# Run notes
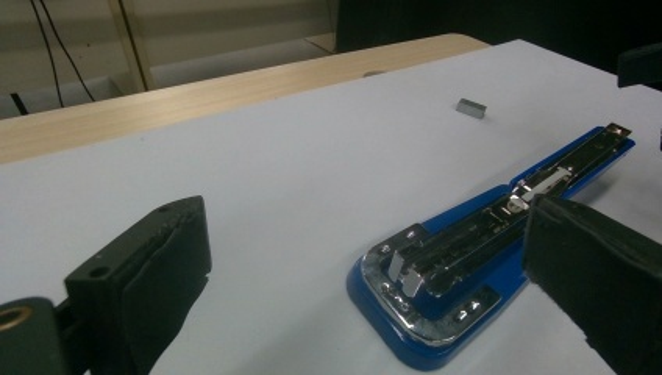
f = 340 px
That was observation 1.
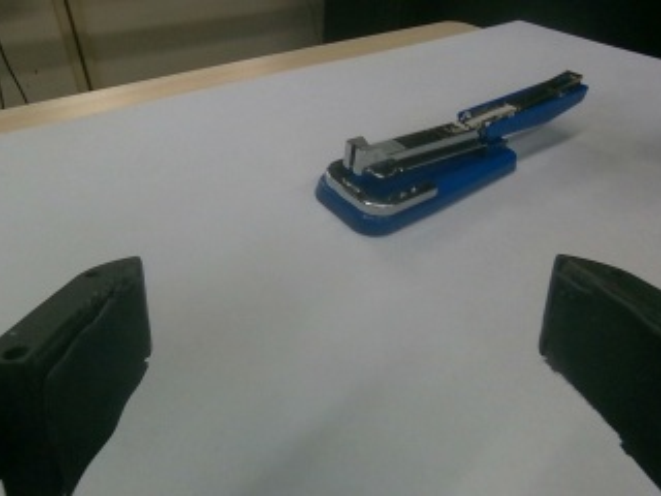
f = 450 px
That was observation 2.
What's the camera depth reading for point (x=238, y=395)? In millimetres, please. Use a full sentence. The scene depth at point (x=238, y=395) is 166 millimeters.
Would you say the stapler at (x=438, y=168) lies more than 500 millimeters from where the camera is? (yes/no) no
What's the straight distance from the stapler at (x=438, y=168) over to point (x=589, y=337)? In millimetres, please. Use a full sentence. Taking depth into account, the stapler at (x=438, y=168) and point (x=589, y=337) are 197 millimeters apart.
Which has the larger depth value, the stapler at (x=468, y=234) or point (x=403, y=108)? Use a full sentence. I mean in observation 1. Looking at the stapler at (x=468, y=234) and point (x=403, y=108), the one further back is point (x=403, y=108).
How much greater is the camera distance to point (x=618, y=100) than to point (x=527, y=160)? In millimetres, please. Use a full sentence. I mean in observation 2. Subtracting the depth of point (x=527, y=160) from that of point (x=618, y=100) gives 93 millimeters.
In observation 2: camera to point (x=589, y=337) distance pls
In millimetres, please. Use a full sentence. The camera sees point (x=589, y=337) at a depth of 84 millimeters.
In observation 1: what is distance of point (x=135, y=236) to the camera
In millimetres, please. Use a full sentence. From the look of it, point (x=135, y=236) is 70 millimeters from the camera.
